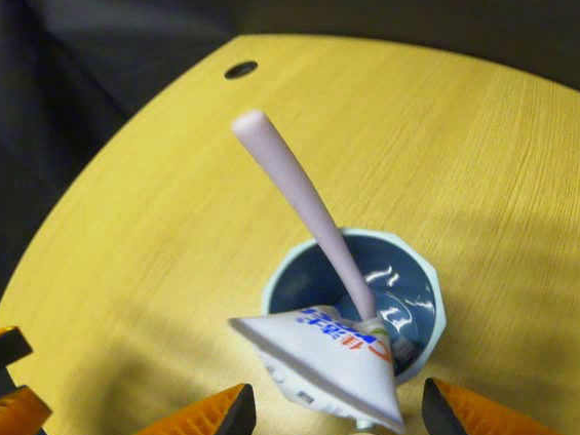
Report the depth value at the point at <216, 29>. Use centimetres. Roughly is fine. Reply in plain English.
The depth of the point at <216, 29> is 51 cm.
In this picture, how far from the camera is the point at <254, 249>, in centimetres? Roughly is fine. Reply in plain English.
The camera's distance to the point at <254, 249> comes out to 29 cm.
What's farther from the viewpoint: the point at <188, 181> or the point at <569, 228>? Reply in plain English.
Of the point at <188, 181> and the point at <569, 228>, the one sitting further away is the point at <188, 181>.
